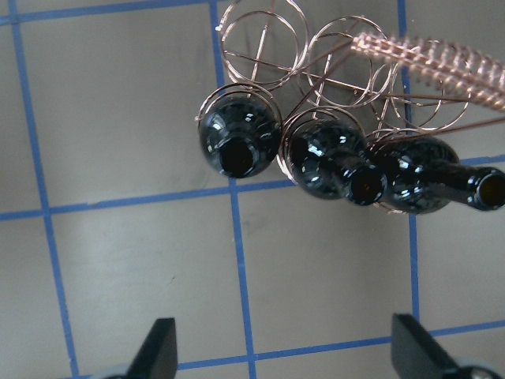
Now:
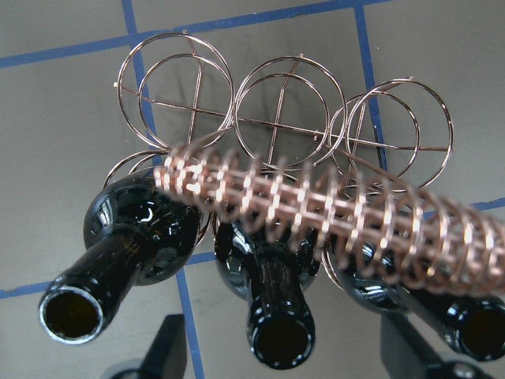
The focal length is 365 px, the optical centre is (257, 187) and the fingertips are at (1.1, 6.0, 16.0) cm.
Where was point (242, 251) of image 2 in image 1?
[316, 155]
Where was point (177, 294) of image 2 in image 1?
[231, 216]
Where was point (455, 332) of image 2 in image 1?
[473, 192]
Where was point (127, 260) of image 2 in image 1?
[250, 144]
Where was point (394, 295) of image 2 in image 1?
[424, 193]
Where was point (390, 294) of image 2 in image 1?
[421, 192]
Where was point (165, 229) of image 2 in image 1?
[262, 134]
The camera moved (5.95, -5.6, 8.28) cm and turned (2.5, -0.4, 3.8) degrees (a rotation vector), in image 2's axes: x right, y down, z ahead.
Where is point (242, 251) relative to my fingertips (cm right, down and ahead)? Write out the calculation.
Match in image 1: (316, 155)
Lens distortion: small
Without the rotation = (316, 155) rotated by (-2.5, 0.4, -3.8) degrees = (317, 167)
Disparity in y = 167 − 251 = -84 px
Pixels from centre = 167 − 187 = -20 px
Depth = (focal length × move down − pixels from centre × move ahead) / disparity = (365 × (-5.6) − (-20) × 8.28) / (-84) = (-2044 − (-165.6)) / (-84) = -1878.4 / (-84) = 22.4 cm
Right of the camera = (x − centre x) × depth / focal length = (242 − 257) × 22.4 / 365 = -0.9 cm
Down from the camera = (y − centre y) × depth / focal length = (251 − 187) × 22.4 / 365 = 3.9 cm
From the fingertips = (right, down, depth) − fingertips = (-0.9, 3.9, 22.4) − (1.1, 6.0, 16.0) = (-2.0, -2.1, 6.4) cm
Between the fingers? no
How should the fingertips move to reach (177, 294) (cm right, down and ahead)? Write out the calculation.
Match in image 1: (231, 216)
Lens distortion: small
Without the rotation = (231, 216) rotated by (-2.5, 0.4, -3.8) degrees = (236, 234)
Disparity in y = 234 − 294 = -60 px
Pixels from centre = 234 − 187 = 47 px
Depth = (focal length × move down − pixels from centre × move ahead) / disparity = (365 × (-5.6) − 47 × 8.28) / (-60) = (-2044 − 389.16) / (-60) = -2433.16 / (-60) = 40.6 cm
Right of the camera = (x − centre x) × depth / focal length = (177 − 257) × 40.6 / 365 = -8.9 cm
Down from the camera = (y − centre y) × depth / focal length = (294 − 187) × 40.6 / 365 = 11.9 cm
From the fingertips = (right, down, depth) − fingertips = (-8.9, 11.9, 40.6) − (1.1, 6.0, 16.0) = (-10.0, 5.9, 24.6) cm
Between the fingers? no
